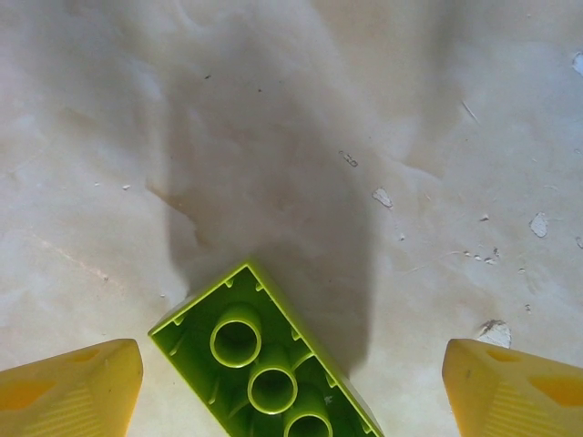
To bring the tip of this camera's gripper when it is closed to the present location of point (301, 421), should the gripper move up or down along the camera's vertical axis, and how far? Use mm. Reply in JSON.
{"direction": "down", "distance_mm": 22}

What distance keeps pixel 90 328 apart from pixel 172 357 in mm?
38

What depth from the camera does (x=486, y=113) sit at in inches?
4.60

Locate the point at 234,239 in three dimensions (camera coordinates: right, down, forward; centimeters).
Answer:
(-1.8, 0.6, 11.3)

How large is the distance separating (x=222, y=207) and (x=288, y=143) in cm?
2.9

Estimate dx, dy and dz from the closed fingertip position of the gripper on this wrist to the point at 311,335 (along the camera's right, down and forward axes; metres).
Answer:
(0.006, 0.000, 0.018)

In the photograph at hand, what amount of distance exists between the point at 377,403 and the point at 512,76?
11.7 centimetres

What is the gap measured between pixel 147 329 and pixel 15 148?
68 mm

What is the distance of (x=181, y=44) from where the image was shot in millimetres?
109

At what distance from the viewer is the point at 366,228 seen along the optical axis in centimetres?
11.6

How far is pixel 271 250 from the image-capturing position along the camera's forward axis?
0.11m

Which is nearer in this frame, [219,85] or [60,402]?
[60,402]

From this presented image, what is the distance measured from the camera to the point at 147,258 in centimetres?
11.1

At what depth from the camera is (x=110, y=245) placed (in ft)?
0.36

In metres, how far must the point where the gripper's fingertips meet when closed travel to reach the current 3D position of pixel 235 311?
0.02

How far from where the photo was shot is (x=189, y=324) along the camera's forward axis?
0.10m

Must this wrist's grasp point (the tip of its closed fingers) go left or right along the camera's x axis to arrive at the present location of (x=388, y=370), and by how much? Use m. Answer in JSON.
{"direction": "right", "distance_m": 0.031}

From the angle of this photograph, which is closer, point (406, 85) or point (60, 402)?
point (60, 402)

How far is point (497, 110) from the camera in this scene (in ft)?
0.38

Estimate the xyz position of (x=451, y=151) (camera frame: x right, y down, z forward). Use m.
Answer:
(0.052, -0.023, 0.117)

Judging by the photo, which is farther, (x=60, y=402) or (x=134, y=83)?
(x=134, y=83)

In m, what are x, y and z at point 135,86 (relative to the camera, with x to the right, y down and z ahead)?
(-0.048, -0.042, 0.109)

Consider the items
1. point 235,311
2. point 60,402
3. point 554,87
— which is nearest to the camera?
point 60,402

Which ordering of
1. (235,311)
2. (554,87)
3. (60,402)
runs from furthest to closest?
1. (554,87)
2. (235,311)
3. (60,402)

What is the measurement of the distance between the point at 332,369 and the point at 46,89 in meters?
0.12

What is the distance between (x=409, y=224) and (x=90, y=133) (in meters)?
0.10

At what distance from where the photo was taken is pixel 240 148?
4.40 inches
